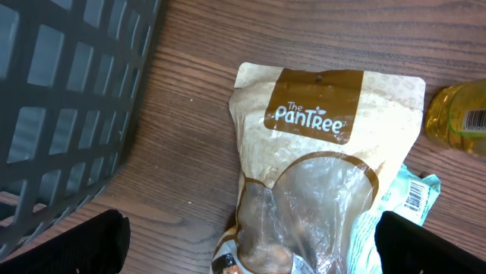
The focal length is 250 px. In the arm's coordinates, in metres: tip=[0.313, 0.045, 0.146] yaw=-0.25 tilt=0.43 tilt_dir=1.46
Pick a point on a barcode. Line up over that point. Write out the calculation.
Barcode: pixel (473, 120)
Where the gripper would land: (251, 174)
Error right in the image ≈ 0.166 m
Error up in the image ≈ 0.045 m
Image right, in the arm's axes = (cos(yaw), sin(yaw)) = (cos(-0.25), sin(-0.25)) = (0.969, -0.247)
Image up, in the arm's axes = (-sin(yaw), cos(yaw)) = (0.247, 0.969)
Move = error right · image right + error up · image up = 0.166 · (0.969, -0.247) + 0.045 · (0.247, 0.969) = (0.172, 0.003) m
Target = tip + move = (0.313, 0.045) + (0.172, 0.003) = (0.485, 0.048) m
Distance to move = √(0.172² + 0.003²) = 0.172 m
Lined up already (within 0.02 m)? 0.172 ≥ 0.02, so no
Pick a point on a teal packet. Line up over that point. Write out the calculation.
Teal packet: pixel (411, 196)
Where the gripper would land: (251, 174)
Error right in the image ≈ 0.140 m
Error up in the image ≈ -0.020 m
Image right, in the arm's axes = (cos(yaw), sin(yaw)) = (cos(-0.25), sin(-0.25)) = (0.969, -0.247)
Image up, in the arm's axes = (-sin(yaw), cos(yaw)) = (0.247, 0.969)
Move = error right · image right + error up · image up = 0.140 · (0.969, -0.247) + (-0.020) · (0.247, 0.969) = (0.131, -0.054) m
Target = tip + move = (0.313, 0.045) + (0.131, -0.054) = (0.444, -0.009) m
Distance to move = √(0.131² + (-0.054)²) = 0.142 m
Lined up already (within 0.02 m)? 0.142 ≥ 0.02, so no
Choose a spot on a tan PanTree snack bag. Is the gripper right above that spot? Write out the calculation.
Tan PanTree snack bag: pixel (328, 122)
Where the gripper would land: (251, 174)
Error right in the image ≈ 0.060 m
Error up in the image ≈ 0.043 m
Image right, in the arm's axes = (cos(yaw), sin(yaw)) = (cos(-0.25), sin(-0.25)) = (0.969, -0.247)
Image up, in the arm's axes = (-sin(yaw), cos(yaw)) = (0.247, 0.969)
Move = error right · image right + error up · image up = 0.060 · (0.969, -0.247) + 0.043 · (0.247, 0.969) = (0.069, 0.027) m
Target = tip + move = (0.313, 0.045) + (0.069, 0.027) = (0.382, 0.072) m
Distance to move = √(0.069² + 0.027²) = 0.074 m
Lined up (within 0.02 m)? 0.074 ≥ 0.02, so no
